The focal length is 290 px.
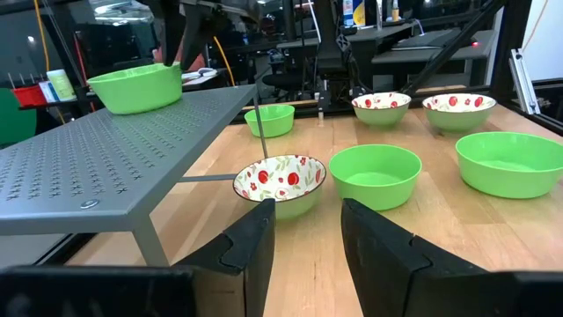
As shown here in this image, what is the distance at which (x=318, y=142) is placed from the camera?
1.967ft

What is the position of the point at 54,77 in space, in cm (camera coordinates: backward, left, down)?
(-169.3, 137.6, -51.0)

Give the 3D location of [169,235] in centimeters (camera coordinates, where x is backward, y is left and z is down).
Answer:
(-38.5, 15.6, 10.0)

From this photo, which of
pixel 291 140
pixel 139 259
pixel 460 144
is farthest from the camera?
pixel 291 140

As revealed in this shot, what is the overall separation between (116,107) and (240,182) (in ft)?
0.607

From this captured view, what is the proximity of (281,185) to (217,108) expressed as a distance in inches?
5.99

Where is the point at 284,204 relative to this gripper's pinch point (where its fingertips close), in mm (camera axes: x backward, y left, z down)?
(-214, 9, 29)

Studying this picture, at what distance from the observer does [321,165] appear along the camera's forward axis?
15.08 inches

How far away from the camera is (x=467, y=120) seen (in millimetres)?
504

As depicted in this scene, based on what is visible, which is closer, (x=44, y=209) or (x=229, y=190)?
(x=44, y=209)

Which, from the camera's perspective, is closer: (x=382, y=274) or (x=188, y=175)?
(x=382, y=274)

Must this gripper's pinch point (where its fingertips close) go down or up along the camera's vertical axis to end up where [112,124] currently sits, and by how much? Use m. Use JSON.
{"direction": "up", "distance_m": 0.063}

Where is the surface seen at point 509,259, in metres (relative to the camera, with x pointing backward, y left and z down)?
(-0.271, -0.218, 0.094)

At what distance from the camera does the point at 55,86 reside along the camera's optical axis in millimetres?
1718

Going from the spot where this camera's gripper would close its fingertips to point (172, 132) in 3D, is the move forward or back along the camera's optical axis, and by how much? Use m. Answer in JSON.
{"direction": "forward", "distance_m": 0.161}

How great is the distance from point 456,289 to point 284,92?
8.372 ft

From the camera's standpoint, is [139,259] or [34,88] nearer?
[139,259]

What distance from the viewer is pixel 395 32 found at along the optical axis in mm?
1160

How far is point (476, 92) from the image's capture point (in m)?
0.707

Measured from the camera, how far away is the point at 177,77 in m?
0.391

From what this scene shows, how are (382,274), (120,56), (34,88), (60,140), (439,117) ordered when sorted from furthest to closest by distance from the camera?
1. (120,56)
2. (34,88)
3. (439,117)
4. (60,140)
5. (382,274)

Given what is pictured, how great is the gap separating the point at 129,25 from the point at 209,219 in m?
2.993

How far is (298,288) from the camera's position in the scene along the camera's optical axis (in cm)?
28.1

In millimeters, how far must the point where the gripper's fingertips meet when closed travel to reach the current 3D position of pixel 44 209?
160

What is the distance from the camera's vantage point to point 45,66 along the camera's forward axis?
88.52 inches

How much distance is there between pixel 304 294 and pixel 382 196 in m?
0.149

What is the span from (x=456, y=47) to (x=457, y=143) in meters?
0.365
